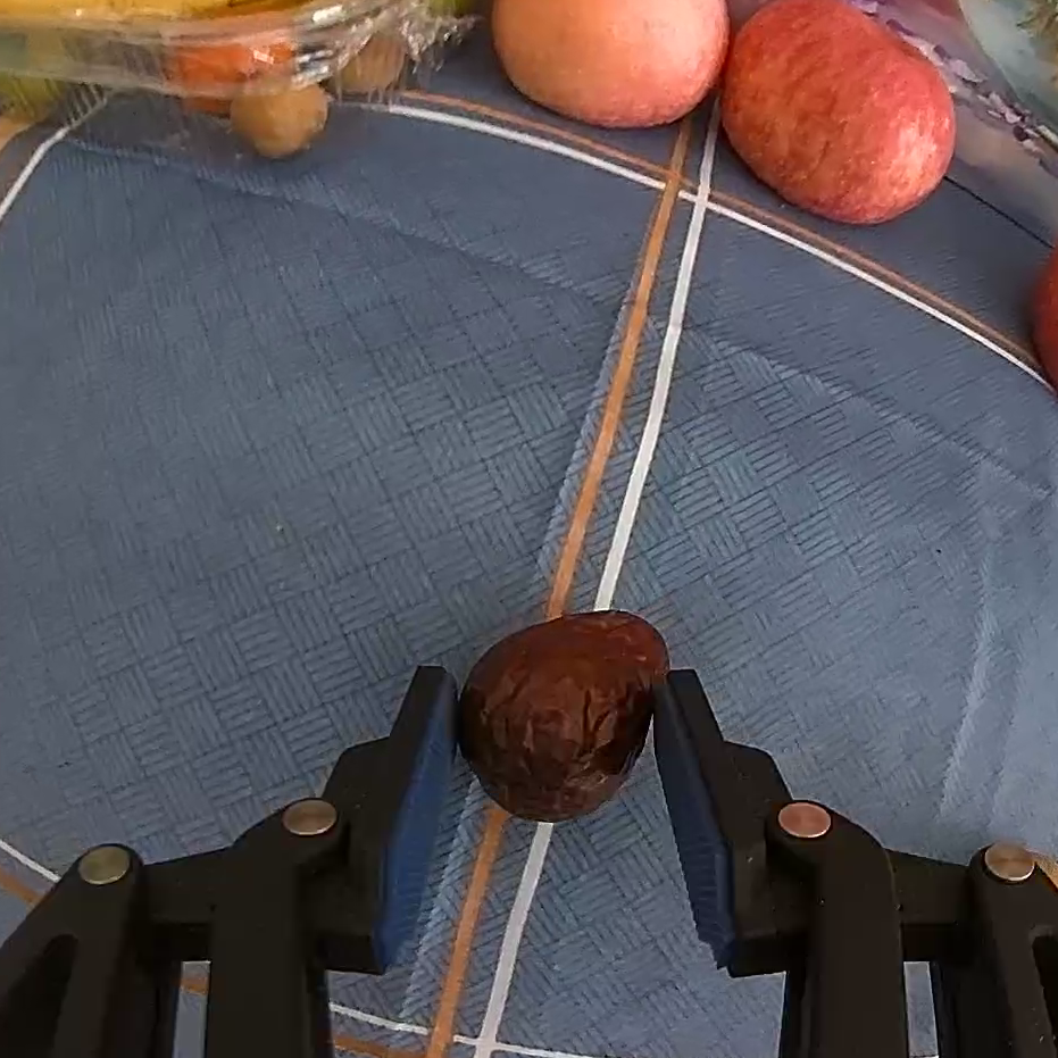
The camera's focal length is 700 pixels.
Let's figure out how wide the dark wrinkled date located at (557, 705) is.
approximately 3.2 cm
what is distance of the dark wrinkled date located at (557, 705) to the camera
approximately 11.0 cm
